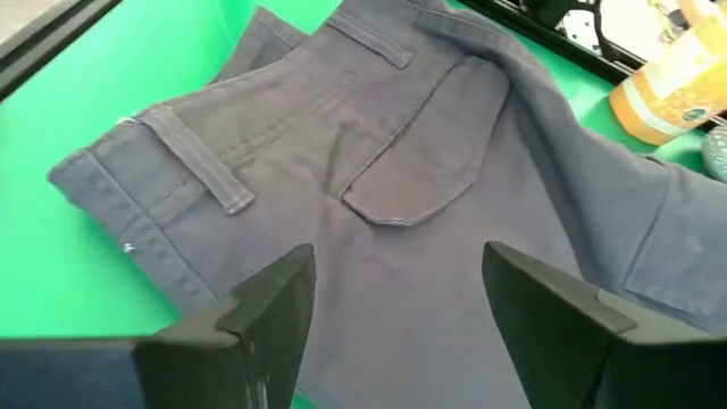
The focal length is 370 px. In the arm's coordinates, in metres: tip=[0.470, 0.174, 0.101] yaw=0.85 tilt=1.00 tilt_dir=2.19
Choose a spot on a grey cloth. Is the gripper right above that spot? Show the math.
Grey cloth: at (394, 149)
Going straight down, the gripper lands at: (331, 331)
Gap right in the image ≈ 0.030 m
Gap up in the image ≈ 0.106 m
Image right, in the arm's axes = (cos(yaw), sin(yaw)) = (cos(0.85), sin(0.85)) = (0.660, 0.751)
Image up, in the arm's axes = (-sin(yaw), cos(yaw)) = (-0.751, 0.660)
Move = gap right * image right + gap up * image up = 0.030 * (0.660, 0.751) + 0.106 * (-0.751, 0.660) = (-0.060, 0.092) m
Target = tip + move = (0.470, 0.174) + (-0.060, 0.092) = (0.410, 0.266) m
Length of the move = sqrt((-0.060)^2 + 0.092^2) = 0.110 m
Lined up (within 0.02 m)? 0.110 >= 0.02, so no
